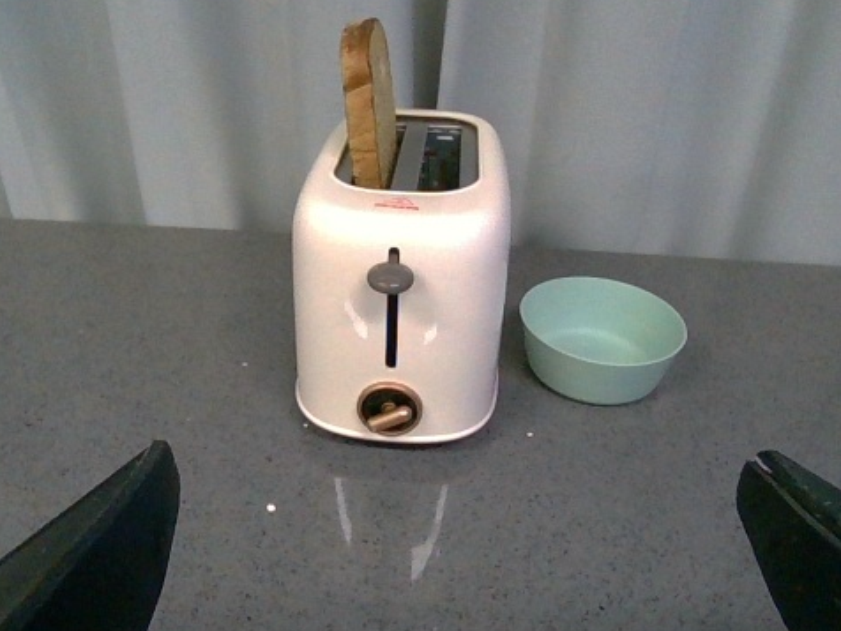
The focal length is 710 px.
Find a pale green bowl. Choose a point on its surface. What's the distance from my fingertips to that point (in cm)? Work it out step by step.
Where the fingertips would meet: pixel (451, 471), depth ≈ 10.2 cm
Pale green bowl: pixel (605, 338), depth ≈ 56.6 cm
Ahead = object depth − fingertip depth = 56.6 − 10.2 = 46.4 cm
Right of the fingertips ≈ 16.4 cm
Down from the fingertips ≈ -0.9 cm
Distance = √(ahead² + right² + down²) = √(46.4² + 16.4² + (-0.9)²) = 49.2 cm
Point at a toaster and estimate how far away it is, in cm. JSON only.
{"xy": [400, 267], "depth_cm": 36.1}
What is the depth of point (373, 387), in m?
0.41
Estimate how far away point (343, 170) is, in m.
0.43
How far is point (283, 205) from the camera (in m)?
0.73
